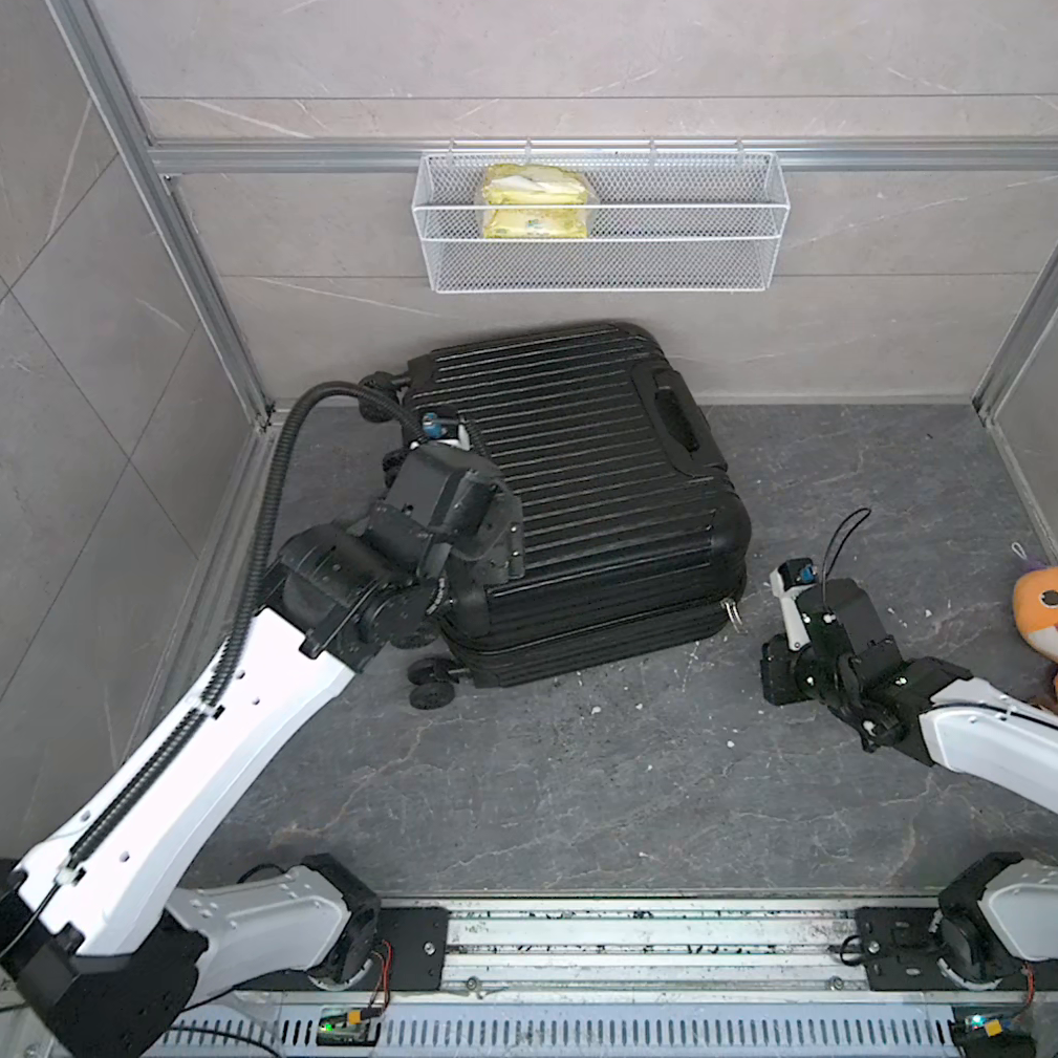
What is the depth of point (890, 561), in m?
1.051
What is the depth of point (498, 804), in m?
0.844
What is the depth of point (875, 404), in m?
1.231
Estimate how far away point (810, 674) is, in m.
0.762
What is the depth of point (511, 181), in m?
0.865
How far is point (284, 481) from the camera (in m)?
0.466
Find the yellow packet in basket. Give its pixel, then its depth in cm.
(519, 202), 89.0 cm
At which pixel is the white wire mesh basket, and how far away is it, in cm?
(653, 219), 91.4 cm
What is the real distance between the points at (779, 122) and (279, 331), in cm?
77.2
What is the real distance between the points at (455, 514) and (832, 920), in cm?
60.5
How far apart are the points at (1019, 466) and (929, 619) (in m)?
0.394
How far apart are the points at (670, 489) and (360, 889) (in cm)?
49.1
